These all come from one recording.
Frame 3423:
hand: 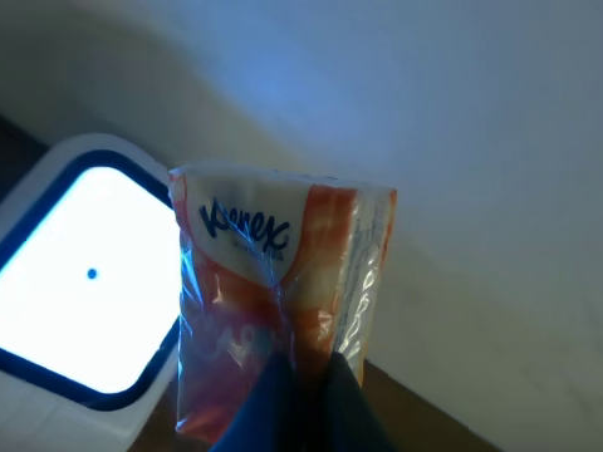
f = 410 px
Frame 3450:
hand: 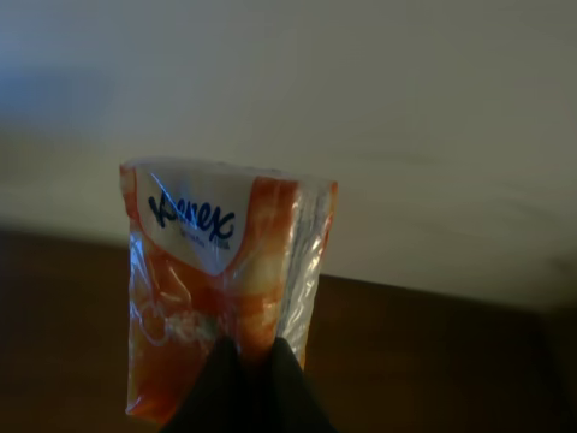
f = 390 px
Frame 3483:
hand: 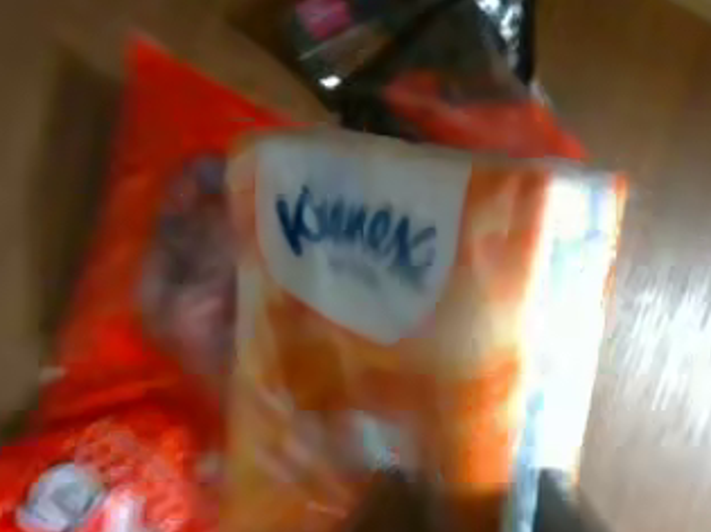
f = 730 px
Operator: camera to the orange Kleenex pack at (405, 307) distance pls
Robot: 8.7 centimeters
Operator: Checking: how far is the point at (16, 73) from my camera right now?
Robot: 22.2 centimeters
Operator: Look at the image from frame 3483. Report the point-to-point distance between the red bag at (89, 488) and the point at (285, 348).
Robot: 12.4 centimeters
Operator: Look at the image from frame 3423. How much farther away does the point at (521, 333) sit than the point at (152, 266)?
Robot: 10.0 centimeters
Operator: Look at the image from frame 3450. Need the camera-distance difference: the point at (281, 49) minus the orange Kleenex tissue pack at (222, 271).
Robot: 8.2 centimeters
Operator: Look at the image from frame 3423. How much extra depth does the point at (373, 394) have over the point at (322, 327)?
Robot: 27.2 centimeters
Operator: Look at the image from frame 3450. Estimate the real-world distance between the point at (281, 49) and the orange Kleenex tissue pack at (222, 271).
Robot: 11.9 centimeters
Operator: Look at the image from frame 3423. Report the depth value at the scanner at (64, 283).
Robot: 15.0 centimeters
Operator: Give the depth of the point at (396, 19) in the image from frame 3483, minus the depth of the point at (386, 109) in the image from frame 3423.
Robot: 6.1 centimeters
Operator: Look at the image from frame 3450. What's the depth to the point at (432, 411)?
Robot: 44.0 centimeters
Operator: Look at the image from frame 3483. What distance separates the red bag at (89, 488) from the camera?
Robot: 20.1 centimeters
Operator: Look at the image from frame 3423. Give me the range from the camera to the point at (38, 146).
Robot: 22.4 centimeters
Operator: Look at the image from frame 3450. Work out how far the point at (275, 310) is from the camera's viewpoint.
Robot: 8.9 centimeters
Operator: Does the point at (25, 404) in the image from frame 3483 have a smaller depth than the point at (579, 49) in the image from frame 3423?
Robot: No
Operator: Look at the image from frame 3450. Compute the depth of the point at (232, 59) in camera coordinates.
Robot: 17.1 centimeters
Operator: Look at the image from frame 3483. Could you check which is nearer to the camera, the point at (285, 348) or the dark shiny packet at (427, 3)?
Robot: The point at (285, 348)
